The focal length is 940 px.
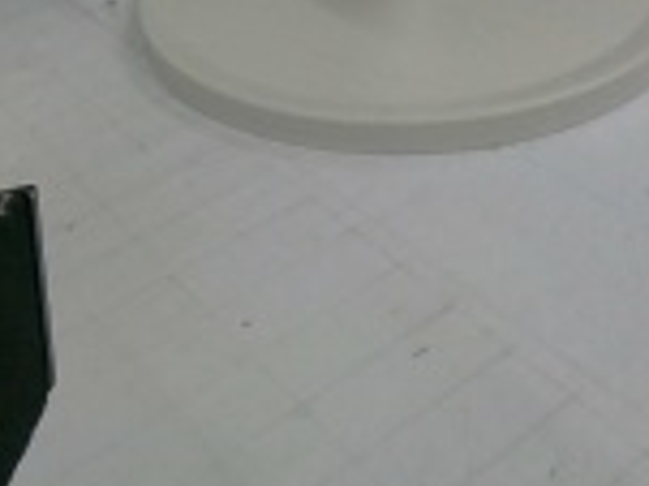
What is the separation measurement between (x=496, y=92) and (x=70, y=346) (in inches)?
5.73

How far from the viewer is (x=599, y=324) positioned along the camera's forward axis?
227 mm

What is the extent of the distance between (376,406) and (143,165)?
4.69 inches

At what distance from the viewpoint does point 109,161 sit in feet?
0.959

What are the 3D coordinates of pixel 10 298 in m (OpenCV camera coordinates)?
(-0.031, 0.006, 0.093)

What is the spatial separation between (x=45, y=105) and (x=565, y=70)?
174 millimetres

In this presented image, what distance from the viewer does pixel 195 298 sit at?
9.57 inches

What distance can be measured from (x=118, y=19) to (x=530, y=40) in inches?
6.35

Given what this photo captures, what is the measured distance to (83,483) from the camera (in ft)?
0.664

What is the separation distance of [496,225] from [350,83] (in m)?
0.071

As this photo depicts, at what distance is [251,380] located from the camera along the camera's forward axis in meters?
0.221

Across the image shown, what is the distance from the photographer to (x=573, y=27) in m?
0.310

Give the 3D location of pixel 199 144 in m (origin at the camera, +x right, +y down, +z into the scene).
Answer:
(-0.040, -0.032, 0.295)

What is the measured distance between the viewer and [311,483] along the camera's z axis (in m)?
0.199

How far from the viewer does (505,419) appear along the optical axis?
20.8 centimetres

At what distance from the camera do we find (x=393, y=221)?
260 mm

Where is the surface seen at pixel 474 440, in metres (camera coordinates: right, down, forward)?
(0.032, 0.042, 0.204)
